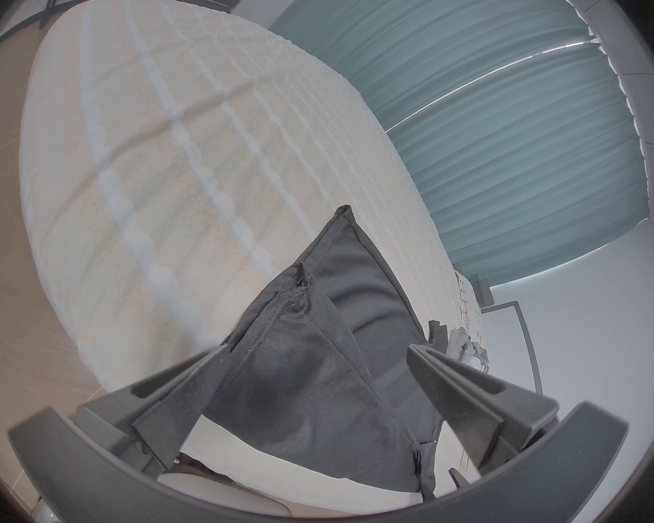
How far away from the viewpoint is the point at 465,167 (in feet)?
3.78

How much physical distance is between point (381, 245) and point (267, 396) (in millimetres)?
318

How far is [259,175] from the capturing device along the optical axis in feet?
0.62

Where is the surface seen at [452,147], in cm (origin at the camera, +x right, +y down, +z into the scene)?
(92.1, -81.6, 112.2)

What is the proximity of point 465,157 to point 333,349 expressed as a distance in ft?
5.25

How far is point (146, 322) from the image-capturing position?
0.09 meters

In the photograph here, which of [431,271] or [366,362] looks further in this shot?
[431,271]

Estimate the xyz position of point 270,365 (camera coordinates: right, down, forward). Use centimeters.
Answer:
(-4.4, 8.3, 13.9)

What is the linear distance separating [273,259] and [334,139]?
32.8cm

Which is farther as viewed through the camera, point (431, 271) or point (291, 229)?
point (431, 271)

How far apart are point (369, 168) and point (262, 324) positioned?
0.48 m

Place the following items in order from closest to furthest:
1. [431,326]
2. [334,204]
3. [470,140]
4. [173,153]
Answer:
[173,153], [334,204], [431,326], [470,140]

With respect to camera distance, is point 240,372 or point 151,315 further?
point 240,372

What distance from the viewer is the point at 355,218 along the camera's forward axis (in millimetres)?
319

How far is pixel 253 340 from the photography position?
134mm

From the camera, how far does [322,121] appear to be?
359 millimetres

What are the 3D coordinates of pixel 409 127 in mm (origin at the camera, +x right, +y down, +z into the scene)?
(625, -990, 1193)

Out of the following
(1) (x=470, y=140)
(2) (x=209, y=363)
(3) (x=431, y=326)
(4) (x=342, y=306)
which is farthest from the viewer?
(1) (x=470, y=140)

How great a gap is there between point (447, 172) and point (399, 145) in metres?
0.42

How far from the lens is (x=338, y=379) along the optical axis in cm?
17.7

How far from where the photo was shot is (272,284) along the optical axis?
0.16 meters

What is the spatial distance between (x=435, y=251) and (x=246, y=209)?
94.1cm

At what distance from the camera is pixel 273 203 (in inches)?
7.56
